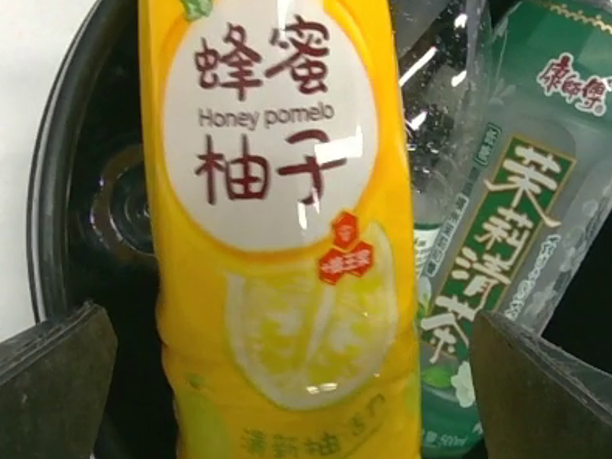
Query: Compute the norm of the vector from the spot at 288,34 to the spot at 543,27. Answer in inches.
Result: Approx. 4.4 inches.
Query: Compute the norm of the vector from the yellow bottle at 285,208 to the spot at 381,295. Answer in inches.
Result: Approx. 1.1 inches.
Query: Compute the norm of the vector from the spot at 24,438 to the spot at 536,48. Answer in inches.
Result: Approx. 7.1 inches.
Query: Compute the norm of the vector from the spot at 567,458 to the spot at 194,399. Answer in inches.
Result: Approx. 3.3 inches.
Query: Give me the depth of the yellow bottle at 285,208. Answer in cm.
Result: Approx. 13.7 centimeters.
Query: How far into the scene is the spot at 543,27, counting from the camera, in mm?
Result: Approx. 210 millimeters.
